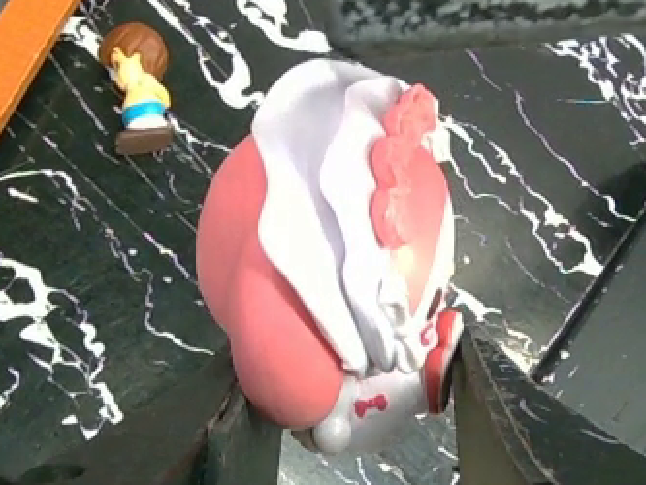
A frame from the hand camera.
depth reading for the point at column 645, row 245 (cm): 36
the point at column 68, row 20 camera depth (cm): 31
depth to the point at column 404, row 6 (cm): 6
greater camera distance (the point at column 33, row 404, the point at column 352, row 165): point at column 33, row 404
